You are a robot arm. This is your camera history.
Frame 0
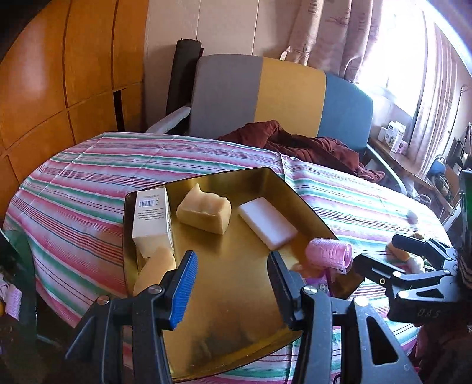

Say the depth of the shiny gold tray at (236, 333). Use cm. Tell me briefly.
The shiny gold tray at (236, 333) sits about 18.0 centimetres away.

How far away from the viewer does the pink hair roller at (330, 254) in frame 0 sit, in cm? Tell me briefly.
It's about 20.6 centimetres away.

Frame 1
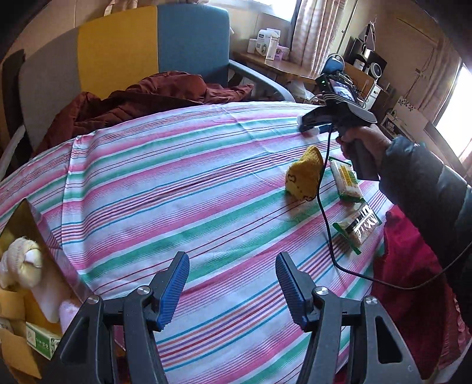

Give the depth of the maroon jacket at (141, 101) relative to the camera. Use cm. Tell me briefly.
Roughly 37.4 centimetres from the viewpoint.

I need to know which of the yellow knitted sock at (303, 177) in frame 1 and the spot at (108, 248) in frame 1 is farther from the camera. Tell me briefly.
The yellow knitted sock at (303, 177) in frame 1 lies farther out.

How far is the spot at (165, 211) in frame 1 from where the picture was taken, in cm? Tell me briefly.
About 21.7 centimetres from the camera.

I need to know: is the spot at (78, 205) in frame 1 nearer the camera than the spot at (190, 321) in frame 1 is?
no

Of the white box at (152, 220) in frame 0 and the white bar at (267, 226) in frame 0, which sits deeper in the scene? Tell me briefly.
The white bar is farther.

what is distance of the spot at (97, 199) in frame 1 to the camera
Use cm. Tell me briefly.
20.7 centimetres.

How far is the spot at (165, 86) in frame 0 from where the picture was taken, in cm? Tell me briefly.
109.6 centimetres from the camera.

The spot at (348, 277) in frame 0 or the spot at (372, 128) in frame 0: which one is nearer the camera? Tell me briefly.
The spot at (348, 277) in frame 0, by the look of it.

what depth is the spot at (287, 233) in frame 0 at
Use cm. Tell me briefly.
It's 27.6 centimetres away.

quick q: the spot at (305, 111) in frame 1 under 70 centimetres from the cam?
yes

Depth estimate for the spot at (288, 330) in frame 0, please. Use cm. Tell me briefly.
Maybe 18.1 centimetres.

